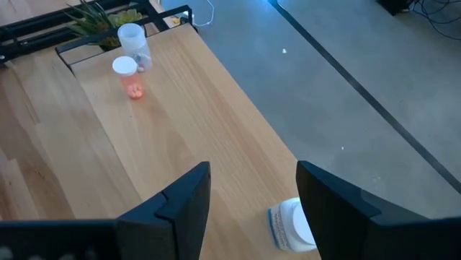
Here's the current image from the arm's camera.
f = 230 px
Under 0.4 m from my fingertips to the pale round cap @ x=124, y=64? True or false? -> True.
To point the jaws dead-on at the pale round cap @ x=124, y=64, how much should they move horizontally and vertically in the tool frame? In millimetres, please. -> Left by 143 mm; up by 32 mm.
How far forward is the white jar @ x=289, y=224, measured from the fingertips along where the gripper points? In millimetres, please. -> 77 mm.
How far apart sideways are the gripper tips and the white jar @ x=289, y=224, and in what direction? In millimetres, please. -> Right by 39 mm.
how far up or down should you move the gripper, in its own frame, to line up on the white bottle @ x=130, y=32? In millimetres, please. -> Up by 69 mm.
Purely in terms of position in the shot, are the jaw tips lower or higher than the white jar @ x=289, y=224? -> Higher.
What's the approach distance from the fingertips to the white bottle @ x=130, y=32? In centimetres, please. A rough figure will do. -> 23 cm.
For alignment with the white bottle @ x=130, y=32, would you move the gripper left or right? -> Left.
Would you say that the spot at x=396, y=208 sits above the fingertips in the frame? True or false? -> False.
